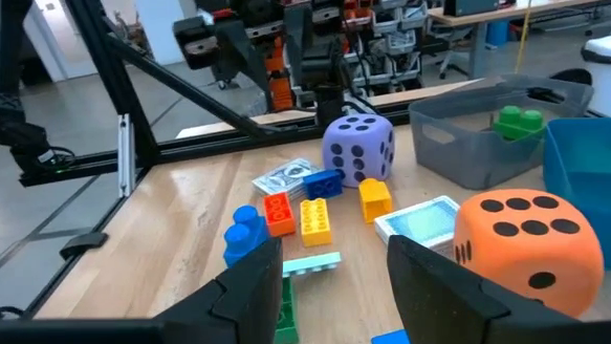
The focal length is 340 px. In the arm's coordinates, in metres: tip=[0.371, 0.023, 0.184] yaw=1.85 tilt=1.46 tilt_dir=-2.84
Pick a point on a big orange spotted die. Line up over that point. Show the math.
Big orange spotted die: at (526, 244)
Spot straight below the gripper: below the image
Error right in the image ≈ 0.126 m
Error up in the image ≈ 0.098 m
Image right, in the arm's axes = (cos(yaw), sin(yaw)) = (cos(1.85), sin(1.85)) = (-0.276, 0.961)
Image up, in the arm's axes = (-sin(yaw), cos(yaw)) = (-0.961, -0.276)
Move = error right × image right + error up × image up = 0.126 × (-0.276, 0.961) + 0.098 × (-0.961, -0.276) = (-0.129, 0.094) m
Target = tip + move = (0.371, 0.023) + (-0.129, 0.094) = (0.242, 0.117) m
Length of the move = √((-0.129)² + 0.094²) = 0.160 m
Lined up already (within 0.02 m)? 0.160 ≥ 0.02, so no
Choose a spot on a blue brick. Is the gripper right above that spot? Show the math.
Blue brick: at (322, 183)
Spot straight below the gripper: below the image
Error right in the image ≈ -0.009 m
Error up in the image ≈ 0.319 m
Image right, in the arm's axes = (cos(yaw), sin(yaw)) = (cos(1.85), sin(1.85)) = (-0.276, 0.961)
Image up, in the arm's axes = (-sin(yaw), cos(yaw)) = (-0.961, -0.276)
Move = error right × image right + error up × image up = -0.009 × (-0.276, 0.961) + 0.319 × (-0.961, -0.276) = (-0.304, -0.097) m
Target = tip + move = (0.371, 0.023) + (-0.304, -0.097) = (0.067, -0.074) m
Length of the move = √((-0.304)² + (-0.097)²) = 0.319 m
Lined up (within 0.02 m)? 0.319 ≥ 0.02, so no
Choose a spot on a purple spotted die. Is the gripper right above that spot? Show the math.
Purple spotted die: at (358, 143)
Spot straight below the gripper: below the image
Error right in the image ≈ 0.046 m
Error up in the image ≈ 0.319 m
Image right, in the arm's axes = (cos(yaw), sin(yaw)) = (cos(1.85), sin(1.85)) = (-0.276, 0.961)
Image up, in the arm's axes = (-sin(yaw), cos(yaw)) = (-0.961, -0.276)
Move = error right × image right + error up × image up = 0.046 × (-0.276, 0.961) + 0.319 × (-0.961, -0.276) = (-0.319, -0.044) m
Target = tip + move = (0.371, 0.023) + (-0.319, -0.044) = (0.052, -0.021) m
Length of the move = √((-0.319)² + (-0.044)²) = 0.322 m
Lined up (within 0.02 m)? 0.322 ≥ 0.02, so no
